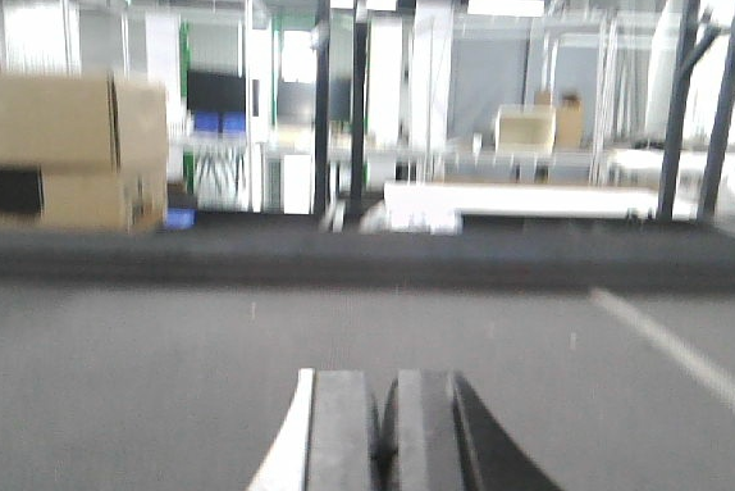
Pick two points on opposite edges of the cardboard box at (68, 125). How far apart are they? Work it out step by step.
Actual size ≈ 13.2 cm
Edges: (67, 170), (71, 77)
Size in pixels = √((71 − 67)² + (170 − 77)²) = 93 px
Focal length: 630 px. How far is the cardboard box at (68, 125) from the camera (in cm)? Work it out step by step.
Depth = focal length × actual size ÷ size in pixels = 630 × 13.2 ÷ 93 = 89.4 cm
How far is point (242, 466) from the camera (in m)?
0.468
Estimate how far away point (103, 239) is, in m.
0.908
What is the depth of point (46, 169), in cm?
92.4
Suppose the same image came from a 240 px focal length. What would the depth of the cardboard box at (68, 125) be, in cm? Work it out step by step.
Depth = focal length × actual size ÷ size in pixels = 240 × 13.2 ÷ 93 = 34.1 cm
